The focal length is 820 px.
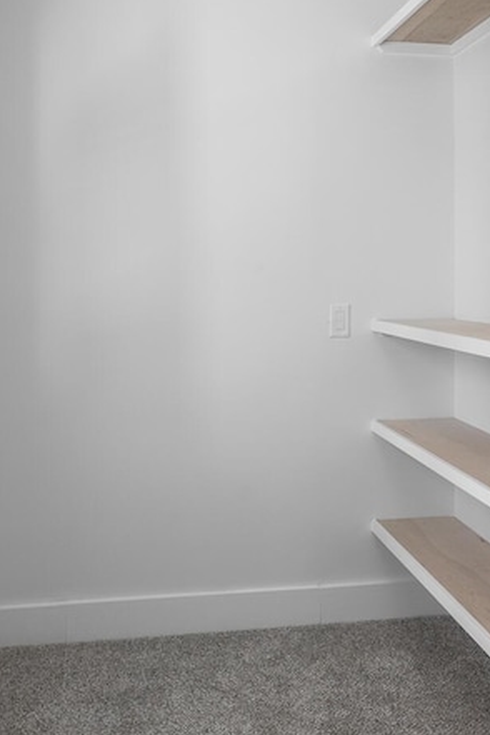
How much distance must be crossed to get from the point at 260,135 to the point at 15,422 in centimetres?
131

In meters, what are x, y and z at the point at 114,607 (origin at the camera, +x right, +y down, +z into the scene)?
(-0.45, 0.81, 2.94)

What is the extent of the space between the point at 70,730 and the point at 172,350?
1193 mm

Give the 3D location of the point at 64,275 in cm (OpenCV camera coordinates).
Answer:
(-62, -32, 281)

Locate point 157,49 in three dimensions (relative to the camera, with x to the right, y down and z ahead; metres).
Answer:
(-0.30, -1.11, 2.78)

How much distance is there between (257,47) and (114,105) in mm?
552

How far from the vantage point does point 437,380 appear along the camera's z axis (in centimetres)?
309

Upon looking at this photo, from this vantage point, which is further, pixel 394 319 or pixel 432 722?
pixel 394 319

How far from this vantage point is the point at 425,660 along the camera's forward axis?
2742 millimetres

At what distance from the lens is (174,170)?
2827 millimetres

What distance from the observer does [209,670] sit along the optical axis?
107 inches

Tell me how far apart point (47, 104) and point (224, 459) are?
4.50 feet

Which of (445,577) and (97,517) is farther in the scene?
(97,517)

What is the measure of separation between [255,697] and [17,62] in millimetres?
2150

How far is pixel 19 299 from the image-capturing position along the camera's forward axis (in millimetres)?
2799

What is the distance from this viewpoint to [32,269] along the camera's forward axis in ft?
9.17

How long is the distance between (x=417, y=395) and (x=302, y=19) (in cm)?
144

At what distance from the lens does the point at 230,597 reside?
300 cm

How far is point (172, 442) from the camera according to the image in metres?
2.94

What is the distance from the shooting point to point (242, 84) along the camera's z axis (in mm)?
2835
